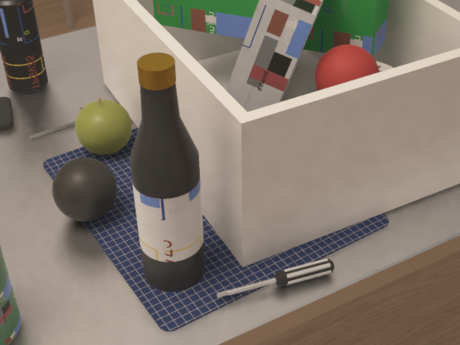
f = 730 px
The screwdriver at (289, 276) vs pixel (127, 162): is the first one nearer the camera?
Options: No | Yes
Yes
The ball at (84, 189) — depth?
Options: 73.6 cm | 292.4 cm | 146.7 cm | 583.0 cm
73.6 cm
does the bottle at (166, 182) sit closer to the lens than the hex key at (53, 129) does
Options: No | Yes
Yes
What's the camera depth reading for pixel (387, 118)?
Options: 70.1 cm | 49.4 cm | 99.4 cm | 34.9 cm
70.1 cm
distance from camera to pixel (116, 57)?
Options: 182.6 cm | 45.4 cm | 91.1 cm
91.1 cm
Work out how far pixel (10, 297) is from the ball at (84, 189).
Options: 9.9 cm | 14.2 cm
14.2 cm
